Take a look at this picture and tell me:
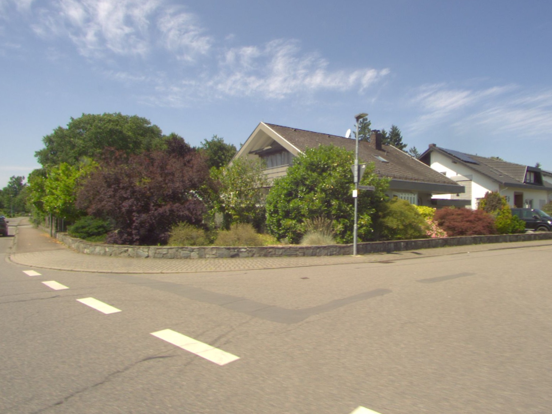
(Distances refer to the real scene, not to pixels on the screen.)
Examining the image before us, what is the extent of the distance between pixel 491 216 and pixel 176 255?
1659 centimetres

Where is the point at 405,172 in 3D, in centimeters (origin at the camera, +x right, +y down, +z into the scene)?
(919, -234, 2412)

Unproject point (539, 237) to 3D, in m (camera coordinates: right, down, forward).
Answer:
(15.20, 1.68, 19.09)

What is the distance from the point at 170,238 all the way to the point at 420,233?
11.2 m

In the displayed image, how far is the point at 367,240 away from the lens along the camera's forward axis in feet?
50.6

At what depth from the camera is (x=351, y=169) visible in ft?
51.1

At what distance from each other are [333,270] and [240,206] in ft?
37.2

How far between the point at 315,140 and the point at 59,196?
15725mm

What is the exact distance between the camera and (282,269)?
10337 millimetres

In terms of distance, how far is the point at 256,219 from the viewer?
72.4ft

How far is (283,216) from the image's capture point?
16596mm

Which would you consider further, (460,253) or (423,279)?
(460,253)

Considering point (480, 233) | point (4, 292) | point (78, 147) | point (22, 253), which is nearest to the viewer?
point (4, 292)

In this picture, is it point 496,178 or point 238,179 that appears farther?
point 496,178

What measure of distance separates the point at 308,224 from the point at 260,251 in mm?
3582

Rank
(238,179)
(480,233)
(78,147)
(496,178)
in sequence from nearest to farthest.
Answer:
1. (480,233)
2. (238,179)
3. (496,178)
4. (78,147)

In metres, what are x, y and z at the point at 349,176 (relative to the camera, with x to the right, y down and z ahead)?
(3.34, -1.33, 15.57)

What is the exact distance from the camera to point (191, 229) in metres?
14.6

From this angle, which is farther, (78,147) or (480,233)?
(78,147)

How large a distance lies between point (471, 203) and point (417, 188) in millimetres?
11434

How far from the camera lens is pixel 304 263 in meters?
11.3

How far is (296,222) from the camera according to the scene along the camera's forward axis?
1622 cm

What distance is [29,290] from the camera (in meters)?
7.65
